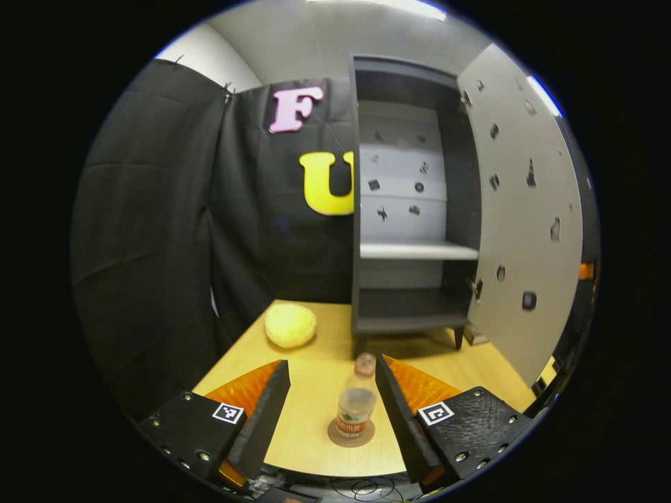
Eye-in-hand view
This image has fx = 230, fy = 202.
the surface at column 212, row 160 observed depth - 1.033 m
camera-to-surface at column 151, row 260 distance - 0.733 m
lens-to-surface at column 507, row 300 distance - 0.332 m
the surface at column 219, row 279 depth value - 1.094 m
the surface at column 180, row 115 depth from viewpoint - 0.720 m
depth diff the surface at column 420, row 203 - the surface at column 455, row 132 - 0.175 m
